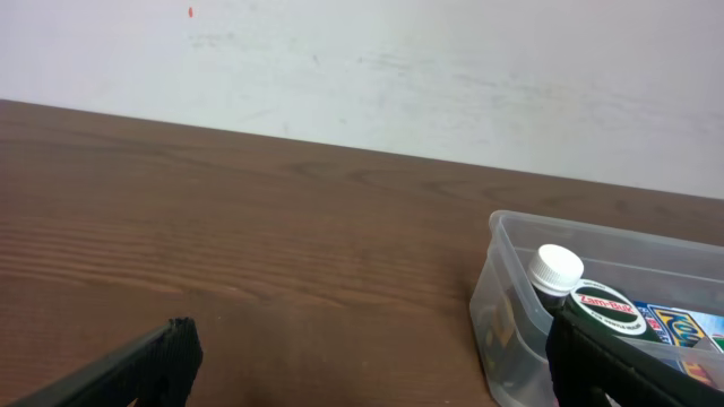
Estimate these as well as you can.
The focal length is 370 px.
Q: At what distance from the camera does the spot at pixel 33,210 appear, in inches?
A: 14.2 inches
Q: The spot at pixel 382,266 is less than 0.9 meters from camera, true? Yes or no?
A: Yes
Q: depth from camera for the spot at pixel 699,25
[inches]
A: 21.4 inches
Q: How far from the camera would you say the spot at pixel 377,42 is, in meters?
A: 0.536 meters
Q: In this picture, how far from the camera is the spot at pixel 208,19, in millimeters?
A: 510 millimeters
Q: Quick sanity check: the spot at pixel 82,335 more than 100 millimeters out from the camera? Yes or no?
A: Yes
